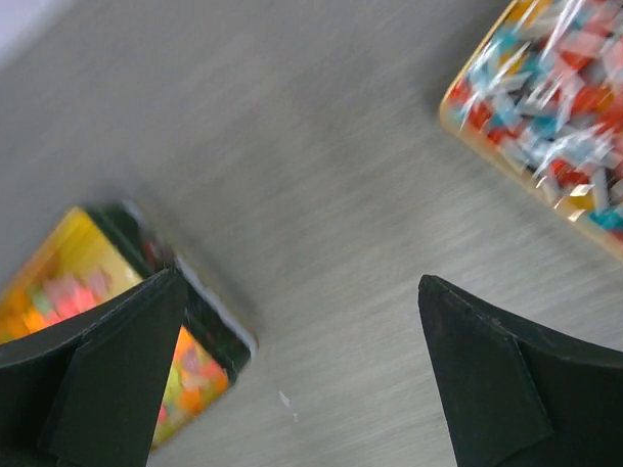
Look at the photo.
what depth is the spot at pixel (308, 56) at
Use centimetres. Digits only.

27.8

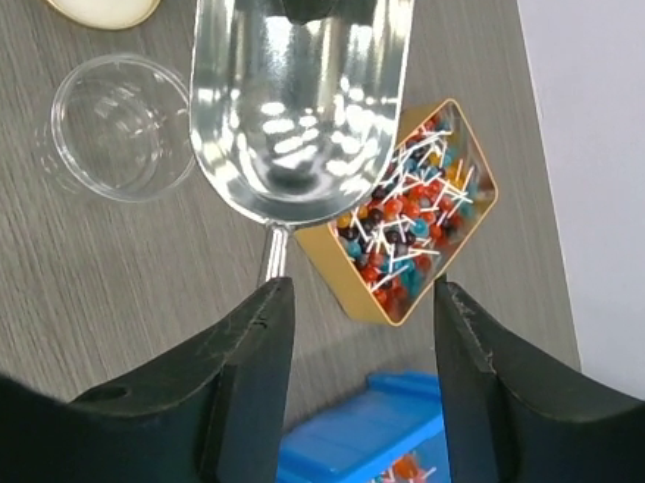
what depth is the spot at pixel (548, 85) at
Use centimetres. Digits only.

66.3

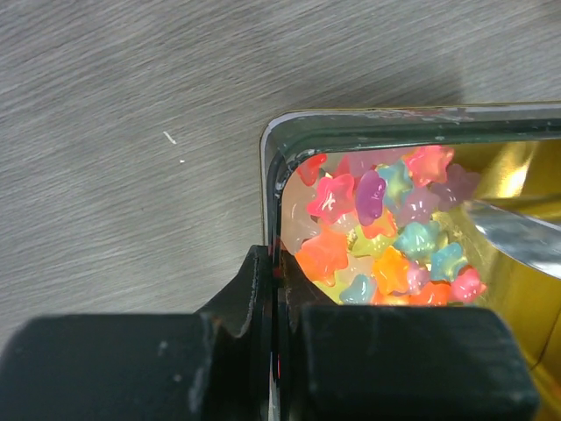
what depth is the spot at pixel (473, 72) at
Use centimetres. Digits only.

21.8

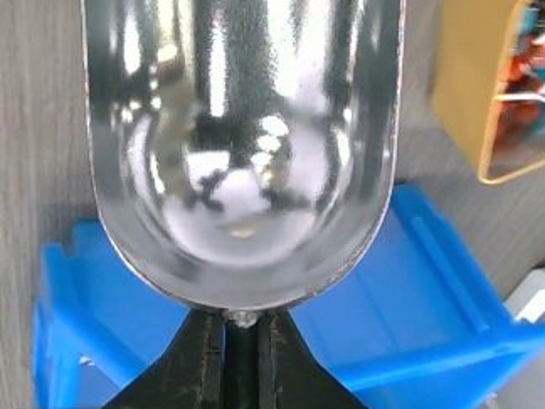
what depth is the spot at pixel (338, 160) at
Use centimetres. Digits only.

11.9

